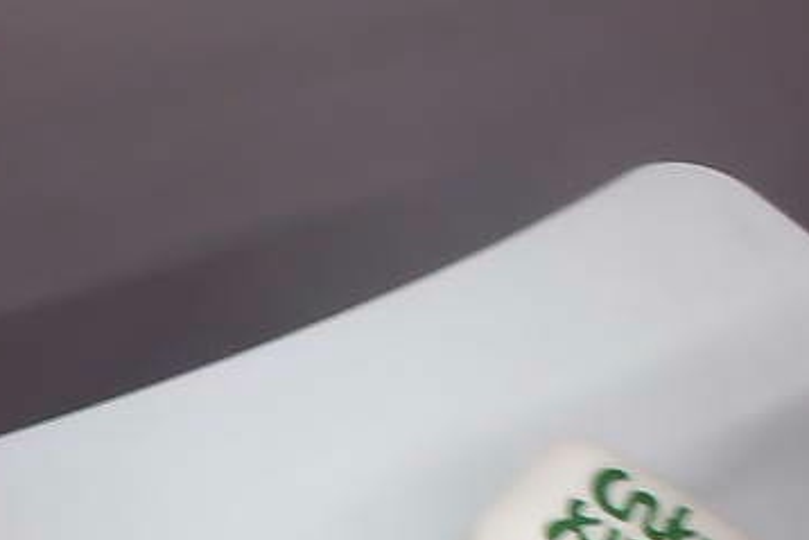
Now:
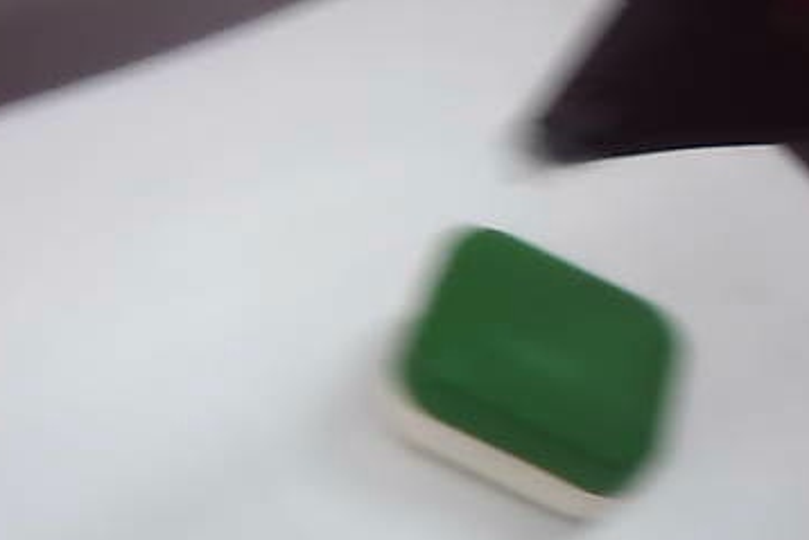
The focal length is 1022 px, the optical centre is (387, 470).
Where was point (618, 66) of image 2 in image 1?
moved
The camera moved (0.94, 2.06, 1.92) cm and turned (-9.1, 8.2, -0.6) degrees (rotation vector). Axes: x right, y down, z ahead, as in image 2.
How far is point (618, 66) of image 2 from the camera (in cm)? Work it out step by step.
Same point in image 1: it moved, so can't triangulate
Depth ≈ 22.5 cm
